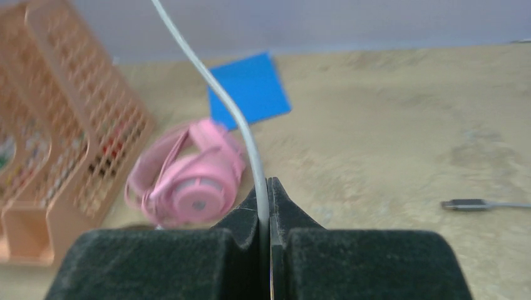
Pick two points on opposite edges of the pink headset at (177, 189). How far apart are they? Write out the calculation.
Physical size ≈ 16.1 cm
Endpoints: (146, 217), (234, 139)
Size in pixels = √((234 - 146)² + (217 - 139)²) = 118 px
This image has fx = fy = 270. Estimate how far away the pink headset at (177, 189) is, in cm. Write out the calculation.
Distance from the camera = focal length · physical size / size in pixels = 270 · 16.1 / 118 = 36.8 cm
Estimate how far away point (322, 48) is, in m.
0.670
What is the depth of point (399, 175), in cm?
38.6
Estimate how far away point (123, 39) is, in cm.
82.6
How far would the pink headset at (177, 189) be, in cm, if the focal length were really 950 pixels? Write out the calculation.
Distance from the camera = focal length · physical size / size in pixels = 950 · 16.1 / 118 = 129.6 cm
